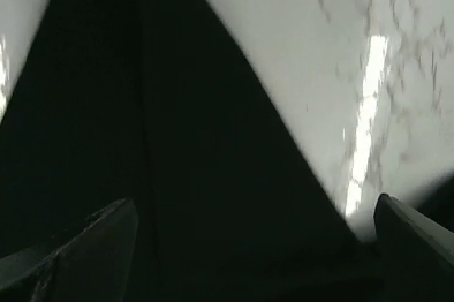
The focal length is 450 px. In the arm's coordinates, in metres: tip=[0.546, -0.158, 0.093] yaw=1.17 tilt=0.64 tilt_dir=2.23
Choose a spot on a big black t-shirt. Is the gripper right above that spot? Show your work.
Big black t-shirt: pixel (150, 160)
Where the gripper would land: (204, 146)
Offset right in the picture ~ -0.025 m
Offset up in the picture ~ -0.004 m
Picture right, in the arm's axes = (cos(yaw), sin(yaw)) = (cos(1.17), sin(1.17)) = (0.390, 0.921)
Picture up, in the arm's axes = (-sin(yaw), cos(yaw)) = (-0.921, 0.390)
Move = offset right * picture right + offset up * picture up = -0.025 * (0.390, 0.921) + (-0.004) * (-0.921, 0.390) = (-0.006, -0.025) m
Target = tip + move = (0.546, -0.158) + (-0.006, -0.025) = (0.540, -0.183) m
Length of the move = sqrt((-0.006)**2 + (-0.025)**2) = 0.026 m
Lined up (within 0.02 m)? 0.026 >= 0.02, so no
